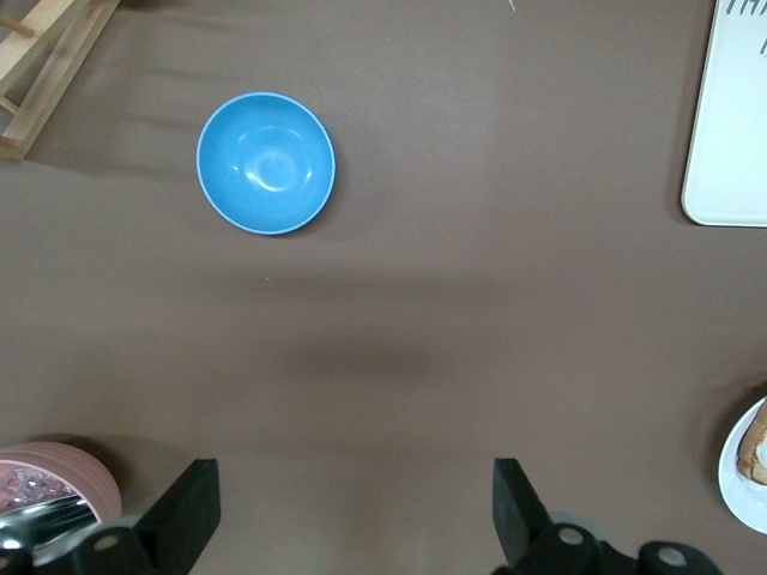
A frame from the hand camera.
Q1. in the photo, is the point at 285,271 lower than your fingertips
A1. No.

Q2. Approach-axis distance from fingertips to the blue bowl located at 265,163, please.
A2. 34.5 centimeters or so.

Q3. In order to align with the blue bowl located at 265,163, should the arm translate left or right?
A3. Confirmed: left.

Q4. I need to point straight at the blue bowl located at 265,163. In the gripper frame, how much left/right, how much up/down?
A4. The gripper should go 12.0 centimeters to the left and 17.1 centimeters up.

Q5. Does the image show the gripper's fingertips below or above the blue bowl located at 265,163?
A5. In the image, the gripper's fingertips are below the blue bowl located at 265,163.

